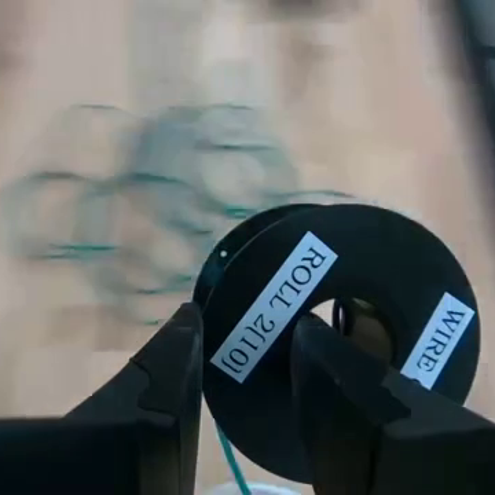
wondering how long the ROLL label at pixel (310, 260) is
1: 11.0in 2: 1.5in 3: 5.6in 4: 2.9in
2
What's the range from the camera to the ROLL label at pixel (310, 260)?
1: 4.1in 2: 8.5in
1
